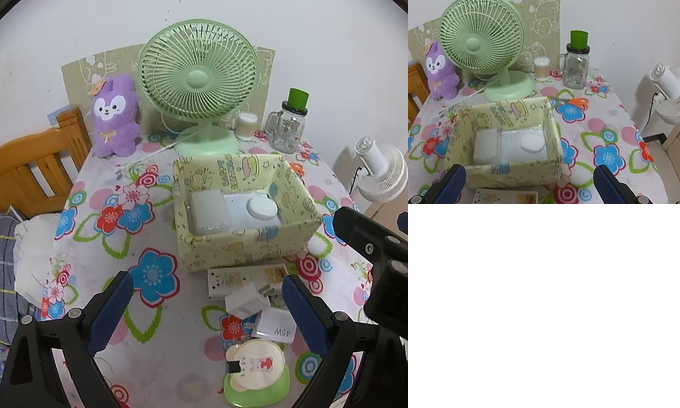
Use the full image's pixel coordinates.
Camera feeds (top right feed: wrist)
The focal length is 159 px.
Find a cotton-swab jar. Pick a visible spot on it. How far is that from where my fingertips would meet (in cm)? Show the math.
Where the fingertips would meet: at (530, 164), depth ~ 12.9 cm
Cotton-swab jar: at (542, 68), depth ~ 50.6 cm
Ahead = object depth - fingertip depth = 50.6 - 12.9 = 37.7 cm
Right of the fingertips ~ 4.3 cm
Down from the fingertips ~ -21.0 cm
Distance = sqrt(ahead**2 + right**2 + down**2) = sqrt(37.7**2 + 4.3**2 + (-21.0)**2) = 43.4 cm
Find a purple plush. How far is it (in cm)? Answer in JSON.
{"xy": [442, 74], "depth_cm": 46.4}
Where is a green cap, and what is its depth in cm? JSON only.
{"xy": [579, 40], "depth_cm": 38.4}
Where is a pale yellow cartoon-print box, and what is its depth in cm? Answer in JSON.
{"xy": [510, 175], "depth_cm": 24.2}
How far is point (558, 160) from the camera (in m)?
0.228
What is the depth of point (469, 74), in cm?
58.4
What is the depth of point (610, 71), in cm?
61.2
